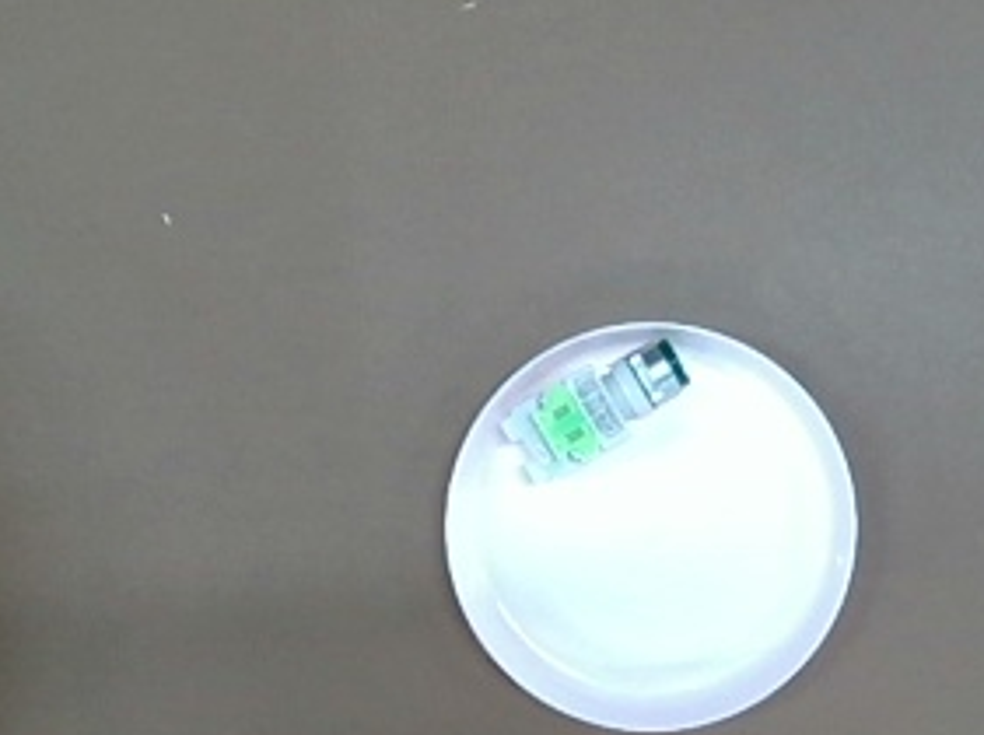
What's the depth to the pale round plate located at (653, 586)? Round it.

62 centimeters

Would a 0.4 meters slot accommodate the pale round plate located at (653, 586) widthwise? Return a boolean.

True

